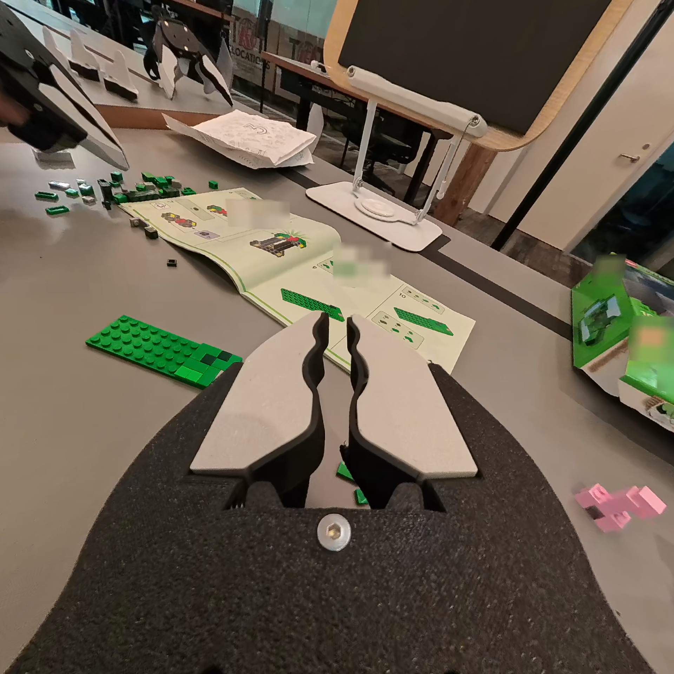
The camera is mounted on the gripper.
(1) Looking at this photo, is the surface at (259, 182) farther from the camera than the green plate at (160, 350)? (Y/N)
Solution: Y.
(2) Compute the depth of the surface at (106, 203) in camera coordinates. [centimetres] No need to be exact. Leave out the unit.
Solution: 30
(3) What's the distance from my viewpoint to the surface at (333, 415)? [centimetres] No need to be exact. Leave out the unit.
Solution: 20
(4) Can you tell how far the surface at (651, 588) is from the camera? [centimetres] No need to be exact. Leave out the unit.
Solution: 18
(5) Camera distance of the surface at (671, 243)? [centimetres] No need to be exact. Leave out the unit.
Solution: 262
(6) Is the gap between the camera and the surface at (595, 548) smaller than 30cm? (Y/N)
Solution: Y.
